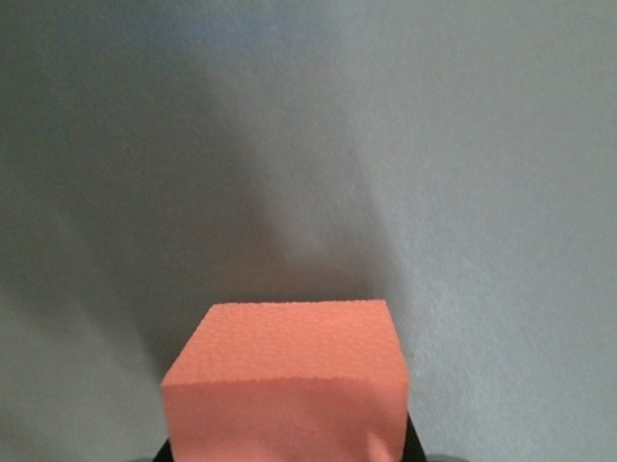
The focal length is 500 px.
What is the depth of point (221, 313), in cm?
15.4
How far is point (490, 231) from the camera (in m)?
0.17
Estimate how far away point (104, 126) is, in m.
0.15
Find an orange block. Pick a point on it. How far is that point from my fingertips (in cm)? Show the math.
Where the fingertips would meet: at (298, 439), depth: about 16.4 cm
Orange block: at (283, 394), depth: about 11.7 cm
Forward = object depth - fingertip depth = 11.7 - 16.4 = -4.7 cm
Right of the fingertips: about 0.0 cm
Down from the fingertips: about -2.8 cm
Total distance = sqrt(forward^2 + right^2 + down^2) = sqrt((-4.7)^2 + 0.0^2 + (-2.8)^2) = 5.5 cm
